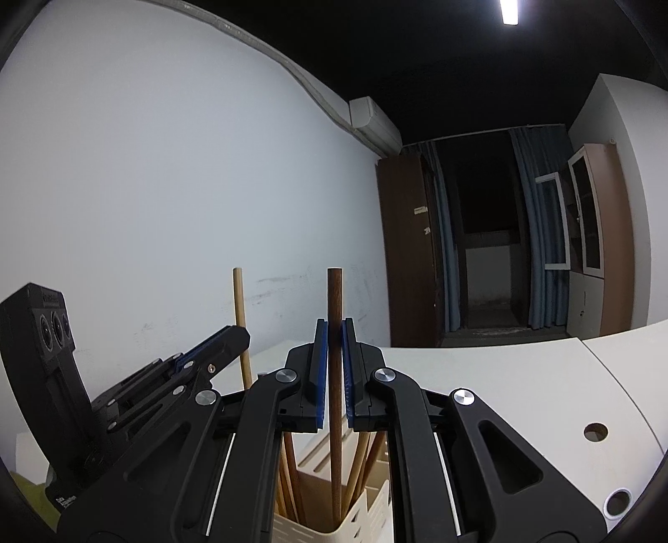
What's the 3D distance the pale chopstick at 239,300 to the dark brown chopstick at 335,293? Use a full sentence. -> As the crow flies, the pale chopstick at 239,300 to the dark brown chopstick at 335,293 is 0.07 m.
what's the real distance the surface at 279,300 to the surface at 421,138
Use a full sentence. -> The distance from the surface at 279,300 to the surface at 421,138 is 2.56 m.
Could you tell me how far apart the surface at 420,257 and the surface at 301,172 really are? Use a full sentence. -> The vector from the surface at 420,257 to the surface at 301,172 has a length of 1.23 m.
